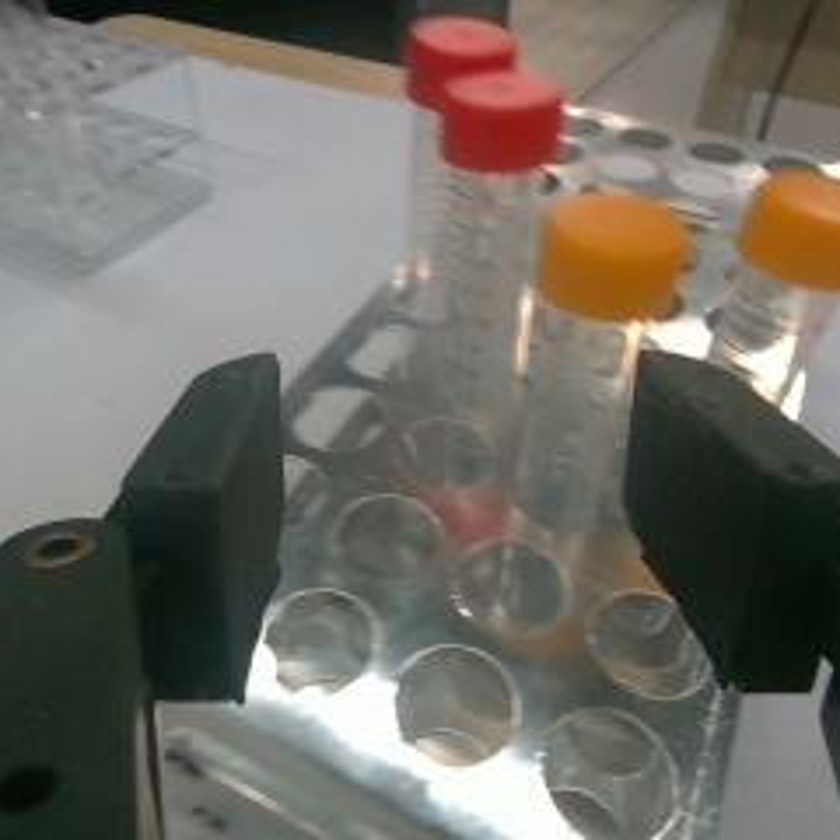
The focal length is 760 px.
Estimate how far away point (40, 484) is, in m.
0.241
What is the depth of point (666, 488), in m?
0.094
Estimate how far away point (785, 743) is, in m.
0.184
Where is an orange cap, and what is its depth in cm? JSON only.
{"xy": [820, 222], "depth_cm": 11.1}
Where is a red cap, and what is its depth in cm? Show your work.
Pixel: (456, 43)
Endpoints: (407, 64), (512, 64)
Size in the image = 512 - 407 = 105 px
True size ≈ 1.9 cm
Distance from the camera = focal length × true size / size in the image = 760 × 1.9 / 105 = 13.8 cm
